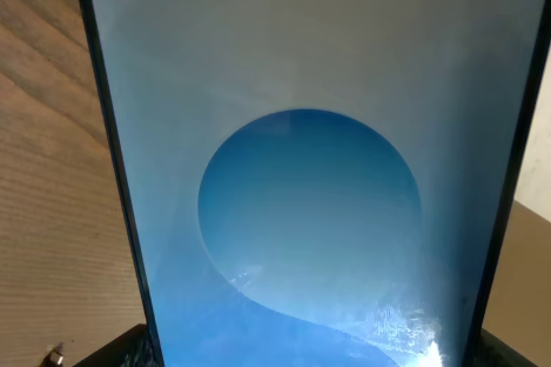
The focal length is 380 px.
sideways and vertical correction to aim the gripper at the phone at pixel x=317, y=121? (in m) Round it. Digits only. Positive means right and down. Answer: (0.00, -0.06)
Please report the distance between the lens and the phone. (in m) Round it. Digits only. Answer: 0.07
